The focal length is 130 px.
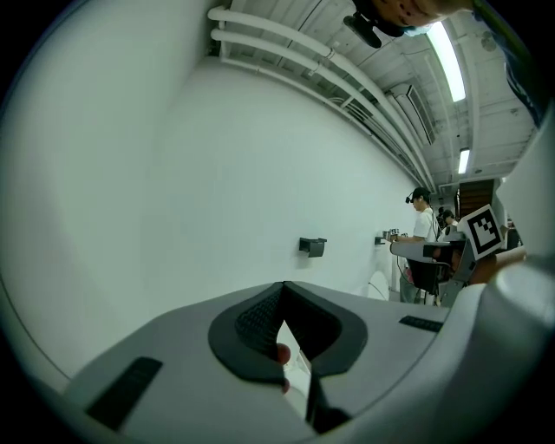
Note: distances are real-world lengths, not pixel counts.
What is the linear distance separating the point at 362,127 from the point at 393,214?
53.72 inches

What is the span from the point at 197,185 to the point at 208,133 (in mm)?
328

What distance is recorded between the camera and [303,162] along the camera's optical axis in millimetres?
932

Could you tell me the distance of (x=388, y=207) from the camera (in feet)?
5.205

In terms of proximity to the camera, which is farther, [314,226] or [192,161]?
[314,226]

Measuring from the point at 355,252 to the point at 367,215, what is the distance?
45.1cm

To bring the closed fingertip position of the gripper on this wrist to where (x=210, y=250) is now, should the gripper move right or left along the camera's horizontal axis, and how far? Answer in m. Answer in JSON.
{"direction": "left", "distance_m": 0.391}

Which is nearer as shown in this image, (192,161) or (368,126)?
(192,161)

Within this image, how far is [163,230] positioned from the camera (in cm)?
55.6

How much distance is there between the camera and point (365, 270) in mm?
1308

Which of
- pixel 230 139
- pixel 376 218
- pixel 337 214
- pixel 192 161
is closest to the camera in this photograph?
pixel 192 161

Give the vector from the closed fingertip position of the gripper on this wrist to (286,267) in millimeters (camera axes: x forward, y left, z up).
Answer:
(766, -40, -264)

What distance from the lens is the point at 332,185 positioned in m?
1.062

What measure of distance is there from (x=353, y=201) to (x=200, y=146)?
132.7 cm

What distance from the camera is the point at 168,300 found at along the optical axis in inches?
21.70

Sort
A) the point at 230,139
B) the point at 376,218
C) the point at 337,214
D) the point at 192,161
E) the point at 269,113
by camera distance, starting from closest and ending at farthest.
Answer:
the point at 192,161 < the point at 230,139 < the point at 269,113 < the point at 337,214 < the point at 376,218

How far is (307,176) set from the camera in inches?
37.18

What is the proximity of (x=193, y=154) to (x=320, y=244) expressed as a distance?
965 millimetres

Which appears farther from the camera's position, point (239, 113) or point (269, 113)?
point (269, 113)

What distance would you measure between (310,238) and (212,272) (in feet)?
2.258

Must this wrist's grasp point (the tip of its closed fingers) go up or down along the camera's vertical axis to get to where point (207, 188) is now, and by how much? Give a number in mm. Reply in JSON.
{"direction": "up", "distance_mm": 234}

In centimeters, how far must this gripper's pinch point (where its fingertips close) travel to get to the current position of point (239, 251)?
68.8

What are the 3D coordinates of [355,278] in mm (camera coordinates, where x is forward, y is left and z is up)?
(1229, -817, -615)

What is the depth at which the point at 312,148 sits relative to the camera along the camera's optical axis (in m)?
0.969

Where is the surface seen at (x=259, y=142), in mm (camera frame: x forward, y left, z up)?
(779, 130, 516)

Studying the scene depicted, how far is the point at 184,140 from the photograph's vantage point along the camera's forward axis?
1.901ft

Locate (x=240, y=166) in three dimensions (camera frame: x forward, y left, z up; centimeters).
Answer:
(73.3, 23.2, 33.1)
